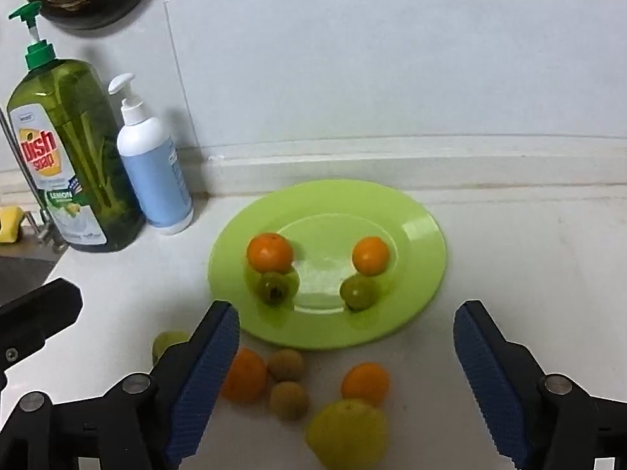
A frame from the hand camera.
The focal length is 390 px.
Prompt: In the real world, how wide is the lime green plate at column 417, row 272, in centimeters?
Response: 21.9 centimeters

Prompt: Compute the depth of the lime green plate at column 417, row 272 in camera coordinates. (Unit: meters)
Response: 0.332 meters

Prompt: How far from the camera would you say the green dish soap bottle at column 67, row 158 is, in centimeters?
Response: 32.0 centimeters

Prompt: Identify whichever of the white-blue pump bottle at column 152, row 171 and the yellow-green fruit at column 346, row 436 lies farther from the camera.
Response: The white-blue pump bottle

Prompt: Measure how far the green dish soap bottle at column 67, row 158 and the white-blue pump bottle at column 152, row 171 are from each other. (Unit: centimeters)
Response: 9.6 centimeters

